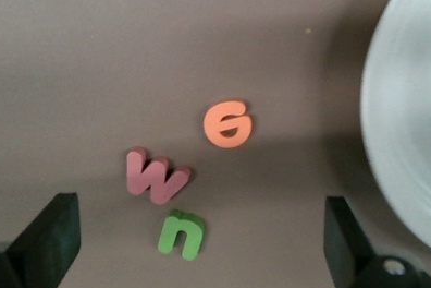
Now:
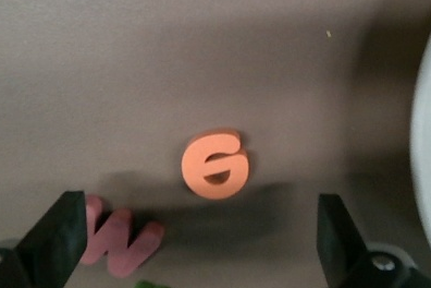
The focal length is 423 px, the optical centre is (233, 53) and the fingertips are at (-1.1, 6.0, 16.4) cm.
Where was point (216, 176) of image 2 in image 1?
[228, 131]
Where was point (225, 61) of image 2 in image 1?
[235, 50]
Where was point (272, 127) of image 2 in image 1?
[268, 97]
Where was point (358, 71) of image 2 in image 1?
[330, 57]
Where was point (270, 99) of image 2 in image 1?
[267, 77]
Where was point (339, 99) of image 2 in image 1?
[316, 77]
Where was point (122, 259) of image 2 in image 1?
[161, 191]
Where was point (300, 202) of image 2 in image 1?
[289, 150]
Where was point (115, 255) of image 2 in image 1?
[156, 189]
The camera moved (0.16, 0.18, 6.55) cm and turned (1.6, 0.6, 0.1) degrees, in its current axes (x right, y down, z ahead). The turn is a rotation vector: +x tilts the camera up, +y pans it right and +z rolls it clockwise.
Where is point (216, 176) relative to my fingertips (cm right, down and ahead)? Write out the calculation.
Match in image 1: (228, 131)
Lens distortion: small
Corrected for the turn = (228, 131) rotated by (-1.6, -0.6, -0.1) degrees = (224, 143)
Parallax in y = 143 - 176 = -33 px
Pixels from centre = 143 - 53 = 90 px
Depth = (focal length × move down - pixels from centre × move ahead) / parallax = (423 × 0.18 - 90 × 6.55) / (-33) = (76.14 - 589.5) / (-33) = -513.36 / (-33) = 15.6 cm
Right of the camera = (x - centre x) × depth / focal length = (216 - 233) × 15.6 / 423 = -0.6 cm
Down from the camera = (y - centre y) × depth / focal length = (176 - 53) × 15.6 / 423 = 4.5 cm
From the fingertips = (right, down, depth) - fingertips = (-0.6, 4.5, 15.6) - (-1.1, 6.0, 16.4) = (0.5, -1.5, -0.8) cm
Would the fingertips close on that exact spot? maybe
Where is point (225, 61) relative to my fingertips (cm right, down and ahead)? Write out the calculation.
Match in image 1: (235, 50)
Lens distortion: small
Corrected for the turn = (235, 50) rotated by (-1.6, -0.6, -0.1) degrees = (231, 62)
Parallax in x = 231 - 225 = 6 px, too small to triangulate
Depth by eye ≈ 16.2 cm
Right of the camera = (x - centre x) × depth / focal length = (225 - 233) × 16.2 / 423 = -0.3 cm
Down from the camera = (y - centre y) × depth / focal length = (61 - 53) × 16.2 / 423 = 0.3 cm
From the fingertips = (right, down, depth) - fingertips = (-0.3, 0.3, 16.2) - (-1.1, 6.0, 16.4) = (0.8, -5.7, -0.2) cm
Would the fingertips close on that exact spot? no
